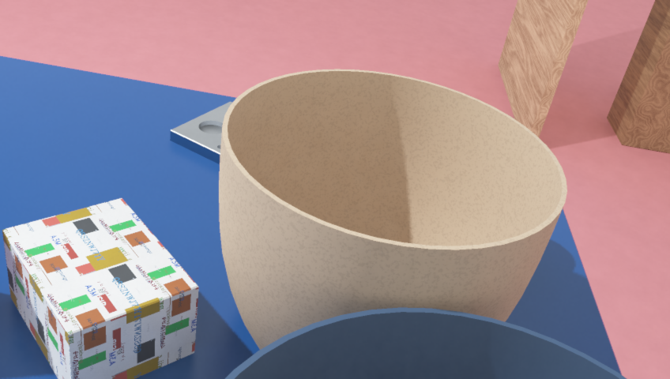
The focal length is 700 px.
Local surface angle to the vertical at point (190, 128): 90°
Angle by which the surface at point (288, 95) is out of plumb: 0°
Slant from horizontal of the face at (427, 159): 86°
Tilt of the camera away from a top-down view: 57°
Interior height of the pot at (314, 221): 15 centimetres
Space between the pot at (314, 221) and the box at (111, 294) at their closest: 2 centimetres
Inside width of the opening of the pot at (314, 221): 21 centimetres
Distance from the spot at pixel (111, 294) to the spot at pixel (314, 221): 14 centimetres
